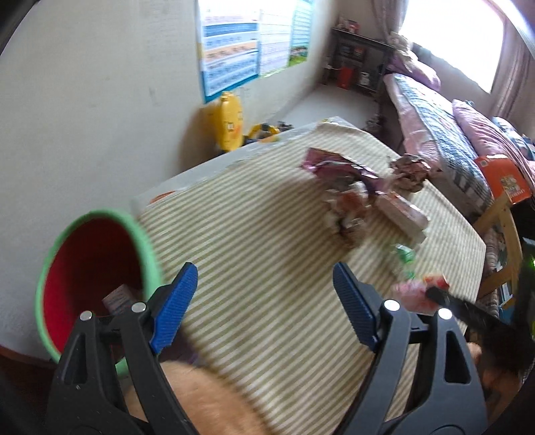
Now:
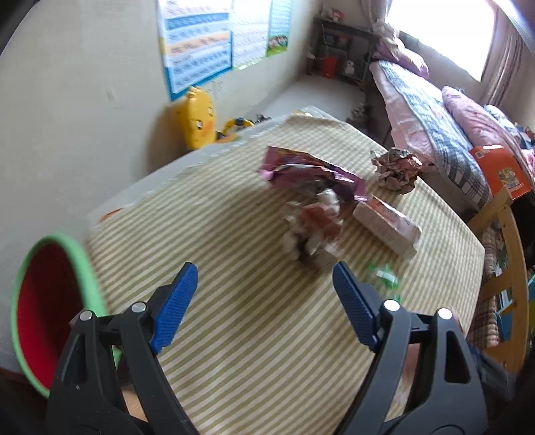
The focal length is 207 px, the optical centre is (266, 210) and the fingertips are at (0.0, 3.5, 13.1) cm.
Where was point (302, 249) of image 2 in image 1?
[341, 224]
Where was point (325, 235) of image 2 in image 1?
[356, 216]
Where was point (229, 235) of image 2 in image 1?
[278, 215]
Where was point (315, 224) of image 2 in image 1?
[350, 205]
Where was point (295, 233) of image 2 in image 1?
[336, 211]
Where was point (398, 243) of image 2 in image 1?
[411, 228]
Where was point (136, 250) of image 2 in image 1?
[192, 226]
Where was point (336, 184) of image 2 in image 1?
[362, 180]
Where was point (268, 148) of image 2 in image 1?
[307, 148]
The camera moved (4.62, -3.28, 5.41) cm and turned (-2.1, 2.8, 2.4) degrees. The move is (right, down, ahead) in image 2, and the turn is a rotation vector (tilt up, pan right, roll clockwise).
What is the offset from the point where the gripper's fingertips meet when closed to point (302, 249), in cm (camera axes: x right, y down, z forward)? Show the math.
In image 1: (341, 224)
Lens distortion: small
With the camera's turn undone = (341, 224) rotated by (2.1, -2.8, -2.4) degrees = (330, 213)
Shift in y = 213 - 249 = -36 px
Pixels from centre = 213 - 210 = 3 px
Depth = (focal length * move down - pixels from centre * move ahead) / shift = (207 * (-3.28) - 3 * 5.41) / (-36) = (-678.96 - 16.23) / (-36) = -695.19 / (-36) = 19.3 cm
Right of the camera ≈ 3.5 cm
Down from the camera ≈ 3.7 cm
From the fingertips = (right, down, depth) - fingertips = (3.5, 3.7, 19.3) - (0.0, 3.5, 13.1) = (3.5, 0.2, 6.2) cm
Between the fingers? no
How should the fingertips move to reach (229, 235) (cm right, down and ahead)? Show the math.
In image 1: (278, 215)
Lens distortion: small
With the camera's turn undone = (278, 215) rotated by (2.1, -2.8, -2.4) degrees = (268, 207)
Shift in x = 268 - 229 = 39 px
Pixels from centre = 268 - 266 = 2 px
Depth = (focal length * move right - pixels from centre * move ahead) / shift = (207 * 4.62 - 2 * 5.41) / 39 = (956.34 - 10.82) / 39 = 945.52 / 39 = 24.2 cm
Right of the camera = (x - centre x) * depth / focal length = (229 - 266) * 24.2 / 207 = -4.3 cm
Down from the camera = (y - centre y) * depth / focal length = (235 - 210) * 24.2 / 207 = 2.9 cm
From the fingertips = (right, down, depth) - fingertips = (-4.3, 2.9, 24.2) - (0.0, 3.5, 13.1) = (-4.3, -0.6, 11.1) cm
Between the fingers? no
